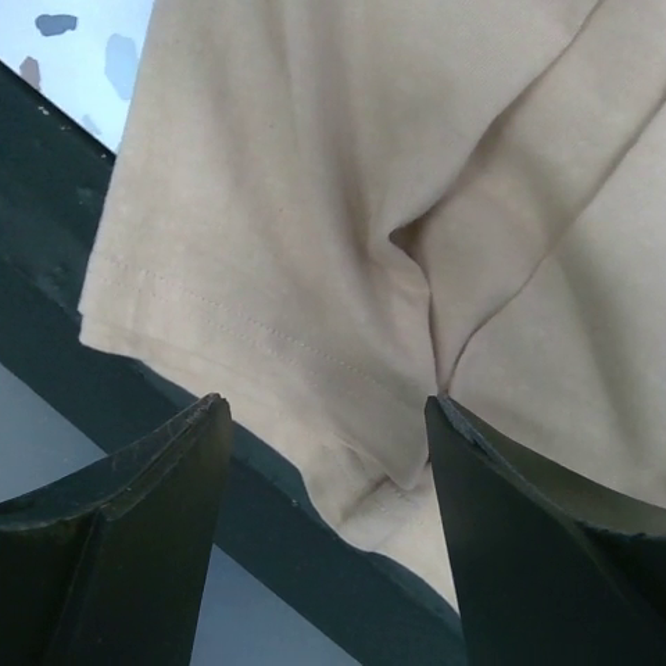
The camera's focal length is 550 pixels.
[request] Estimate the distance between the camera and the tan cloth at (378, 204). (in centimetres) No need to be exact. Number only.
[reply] 16
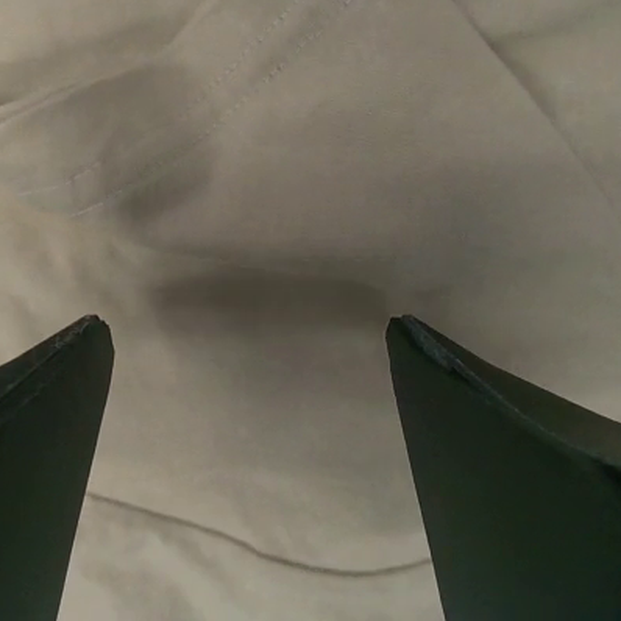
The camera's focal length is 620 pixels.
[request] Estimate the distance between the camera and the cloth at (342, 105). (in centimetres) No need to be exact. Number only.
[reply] 15
